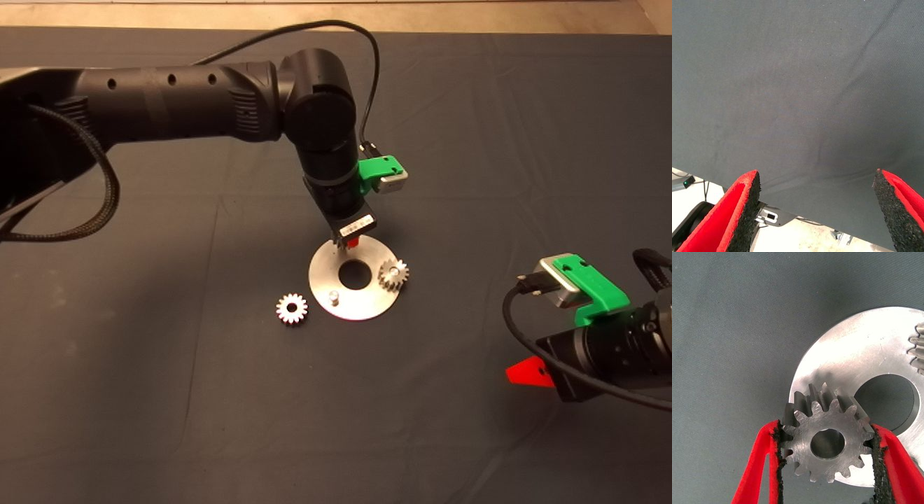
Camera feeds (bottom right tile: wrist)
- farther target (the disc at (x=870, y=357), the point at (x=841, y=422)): The disc at (x=870, y=357).
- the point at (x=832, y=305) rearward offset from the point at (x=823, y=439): 0.04 m.
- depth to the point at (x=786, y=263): 0.13 m.
